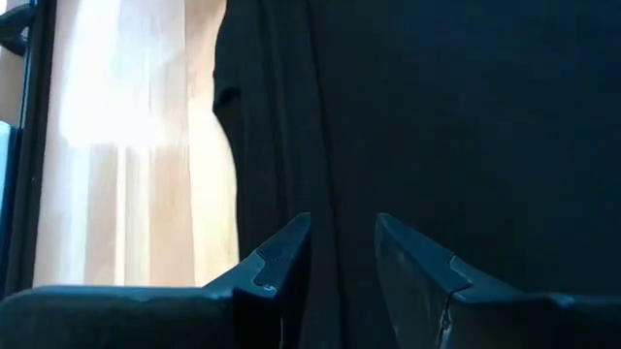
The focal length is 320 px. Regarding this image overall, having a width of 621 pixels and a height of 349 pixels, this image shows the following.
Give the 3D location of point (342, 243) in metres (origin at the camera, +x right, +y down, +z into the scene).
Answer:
(0.012, 0.028, 0.132)

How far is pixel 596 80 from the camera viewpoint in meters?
0.11

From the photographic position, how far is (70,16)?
0.38 m

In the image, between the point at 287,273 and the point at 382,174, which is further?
the point at 382,174

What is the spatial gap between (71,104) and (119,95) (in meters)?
0.10

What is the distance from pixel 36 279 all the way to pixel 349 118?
1.186ft

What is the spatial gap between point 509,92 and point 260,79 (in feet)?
0.41

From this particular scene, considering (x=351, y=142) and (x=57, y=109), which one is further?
(x=57, y=109)

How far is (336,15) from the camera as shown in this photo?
6.63 inches

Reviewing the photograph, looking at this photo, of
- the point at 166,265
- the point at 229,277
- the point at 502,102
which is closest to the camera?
the point at 229,277

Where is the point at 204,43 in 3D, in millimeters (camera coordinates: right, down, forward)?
(-81, -101, 233)

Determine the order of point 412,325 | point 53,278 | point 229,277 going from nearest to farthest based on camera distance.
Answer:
point 229,277, point 412,325, point 53,278

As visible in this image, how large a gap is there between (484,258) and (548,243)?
0.02 meters

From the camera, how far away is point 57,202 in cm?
31.6

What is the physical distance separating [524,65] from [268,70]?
12.3 centimetres

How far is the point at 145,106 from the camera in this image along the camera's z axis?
261mm

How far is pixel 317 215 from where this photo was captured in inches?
5.40

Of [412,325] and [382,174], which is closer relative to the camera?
[412,325]

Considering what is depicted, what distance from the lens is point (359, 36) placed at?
15.3cm

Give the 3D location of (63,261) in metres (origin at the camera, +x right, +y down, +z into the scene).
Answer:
(-0.233, 0.078, 0.290)

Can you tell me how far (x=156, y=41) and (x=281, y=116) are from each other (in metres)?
0.18

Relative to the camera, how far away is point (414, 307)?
0.08 metres

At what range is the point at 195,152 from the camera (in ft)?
0.72
